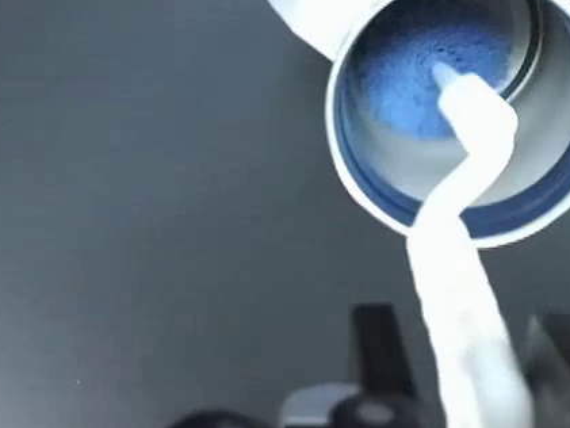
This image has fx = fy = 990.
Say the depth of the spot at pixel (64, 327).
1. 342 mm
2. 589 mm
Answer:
2. 589 mm
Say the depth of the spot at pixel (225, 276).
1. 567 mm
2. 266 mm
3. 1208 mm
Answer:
1. 567 mm
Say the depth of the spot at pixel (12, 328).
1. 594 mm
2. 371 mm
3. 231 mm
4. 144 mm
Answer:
1. 594 mm
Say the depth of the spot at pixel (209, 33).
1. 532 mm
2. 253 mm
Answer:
1. 532 mm
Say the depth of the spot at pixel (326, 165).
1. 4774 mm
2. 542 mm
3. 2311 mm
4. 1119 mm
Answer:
2. 542 mm
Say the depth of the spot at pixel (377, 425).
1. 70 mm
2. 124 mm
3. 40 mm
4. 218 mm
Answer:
2. 124 mm
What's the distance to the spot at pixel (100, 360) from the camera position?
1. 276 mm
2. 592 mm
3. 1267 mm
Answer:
2. 592 mm
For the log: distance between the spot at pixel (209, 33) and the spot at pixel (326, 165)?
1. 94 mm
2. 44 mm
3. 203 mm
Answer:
1. 94 mm
